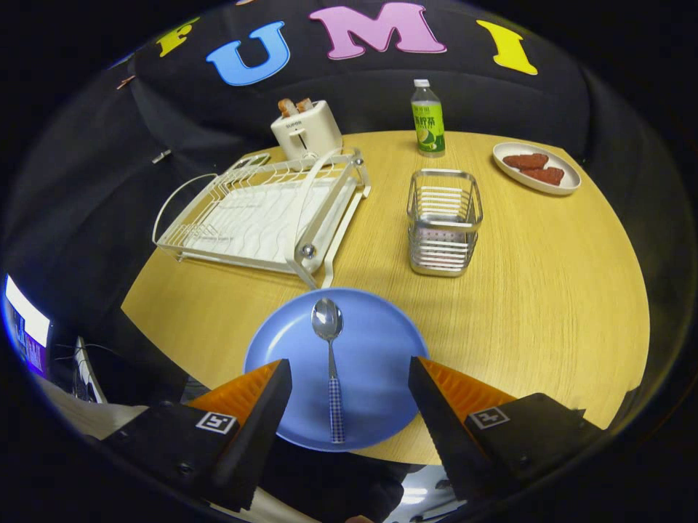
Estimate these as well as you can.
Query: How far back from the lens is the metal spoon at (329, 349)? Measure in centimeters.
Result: Maybe 24.0 centimeters.
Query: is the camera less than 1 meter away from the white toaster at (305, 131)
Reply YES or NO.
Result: YES
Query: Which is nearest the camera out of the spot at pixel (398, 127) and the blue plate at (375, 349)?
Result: It's the blue plate at (375, 349).
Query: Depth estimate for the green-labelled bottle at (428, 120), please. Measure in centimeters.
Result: About 37.1 centimeters.
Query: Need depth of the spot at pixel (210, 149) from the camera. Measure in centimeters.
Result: The spot at pixel (210, 149) sits about 82.0 centimeters away.
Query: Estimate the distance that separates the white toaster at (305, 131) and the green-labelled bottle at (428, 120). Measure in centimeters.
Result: Best guess: 25.3 centimeters.
